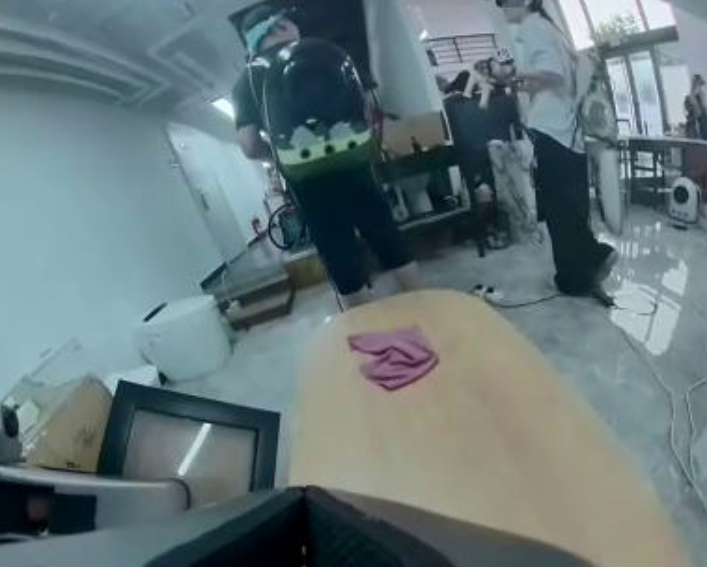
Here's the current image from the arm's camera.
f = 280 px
Q1. Would you say the point at (x=153, y=293) is behind the point at (x=127, y=291), depth-wise, from the camera's view?
A1. Yes.

Q2. What distance is the point at (x=110, y=187) from the camera at (cm)? Use a full sentence.
A2. The photo places the point at (x=110, y=187) at a depth of 181 centimeters.

Q3. What's the straight distance from the point at (x=443, y=304) over to the point at (x=127, y=291) (cm)? Use a full sentence.
A3. The direct distance between the point at (x=443, y=304) and the point at (x=127, y=291) works out to 209 centimeters.

Q4. The point at (x=383, y=484) vs the point at (x=469, y=125), which is nearer the lens? Use a full sentence.
A4. Out of the point at (x=383, y=484) and the point at (x=469, y=125), closest to the camera is the point at (x=383, y=484).

Q5. From the point at (x=383, y=484), how far is the point at (x=153, y=293) (cm)? Use a full sentence.
A5. Taking depth into account, the point at (x=383, y=484) and the point at (x=153, y=293) are 235 centimeters apart.

Q6. The point at (x=443, y=304) is how far from the camera (cm)? Use a full sentence.
A6. Seen from the camera, the point at (x=443, y=304) lies at a depth of 75 centimeters.

Q7. camera to the point at (x=426, y=480) distance pls
(Unit: cm) Use a full sentence.
A7. In camera coordinates, the point at (x=426, y=480) has a depth of 32 centimeters.

Q8. how far between the point at (x=469, y=125) and the point at (x=426, y=480)
(Unit: cm) Use a full sentence.
A8. The direct distance between the point at (x=469, y=125) and the point at (x=426, y=480) works out to 293 centimeters.

